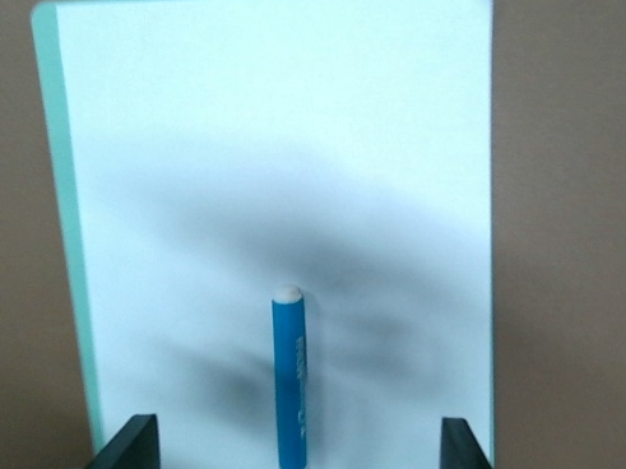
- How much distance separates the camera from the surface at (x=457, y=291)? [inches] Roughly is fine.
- 10 inches
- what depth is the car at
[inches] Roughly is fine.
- No car in view, so I can't say.
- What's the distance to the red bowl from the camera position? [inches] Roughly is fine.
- This image doesn't seem to have a red bowl in it.
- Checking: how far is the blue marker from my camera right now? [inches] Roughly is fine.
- 10 inches
